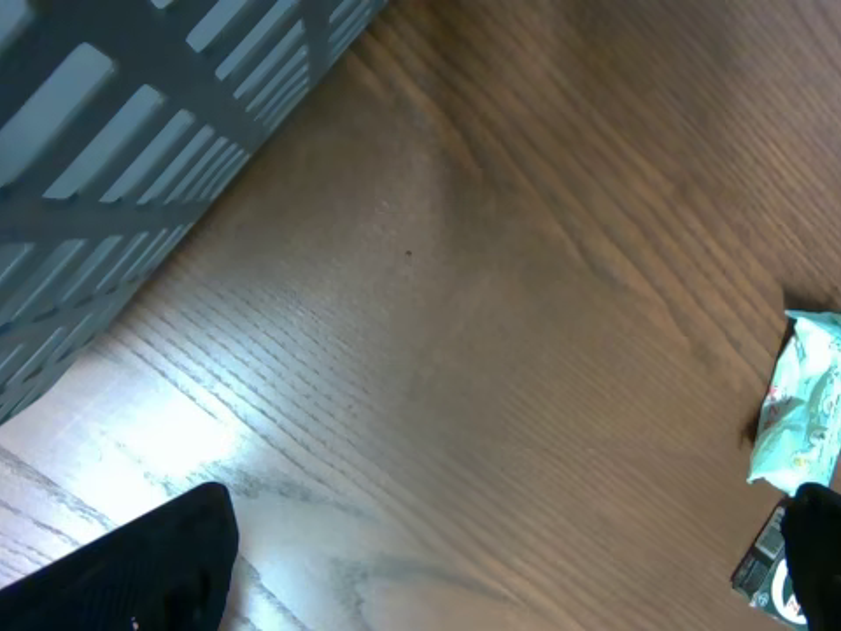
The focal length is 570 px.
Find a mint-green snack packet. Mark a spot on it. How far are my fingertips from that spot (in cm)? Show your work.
Where the fingertips would meet: pixel (499, 518), depth ≈ 9.5 cm
Mint-green snack packet: pixel (826, 358), depth ≈ 33.2 cm
Forward = object depth - fingertip depth = 33.2 - 9.5 = 23.7 cm
Right of the fingertips ≈ 18.9 cm
Down from the fingertips ≈ -0.9 cm
Distance = √(forward² + right² + down²) = √(23.7² + 18.9² + (-0.9)²) = 30.3 cm
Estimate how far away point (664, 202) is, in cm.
32.6
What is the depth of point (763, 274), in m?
0.347
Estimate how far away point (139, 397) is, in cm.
27.3
